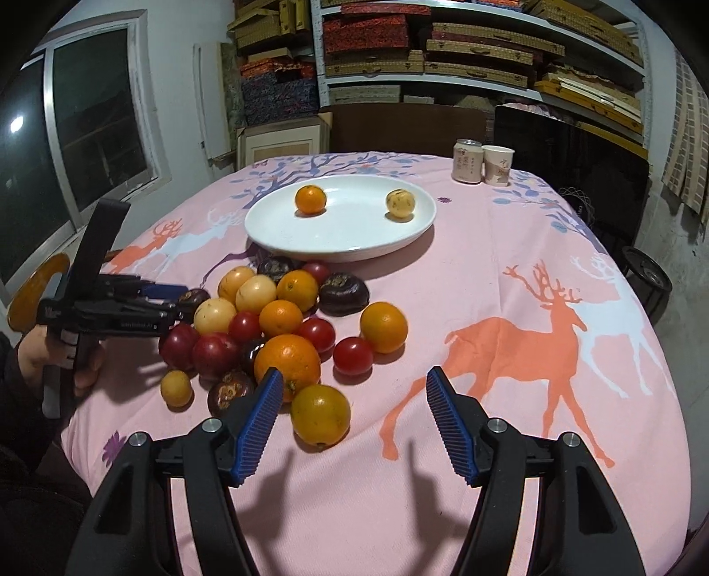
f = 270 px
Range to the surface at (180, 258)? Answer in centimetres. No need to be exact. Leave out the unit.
35
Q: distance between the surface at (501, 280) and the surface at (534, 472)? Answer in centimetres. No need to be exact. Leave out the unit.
23
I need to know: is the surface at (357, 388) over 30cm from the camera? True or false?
False.
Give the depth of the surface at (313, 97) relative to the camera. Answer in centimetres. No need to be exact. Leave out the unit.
133
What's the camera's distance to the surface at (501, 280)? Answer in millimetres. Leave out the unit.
257
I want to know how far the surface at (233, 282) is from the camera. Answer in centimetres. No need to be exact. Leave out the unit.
24
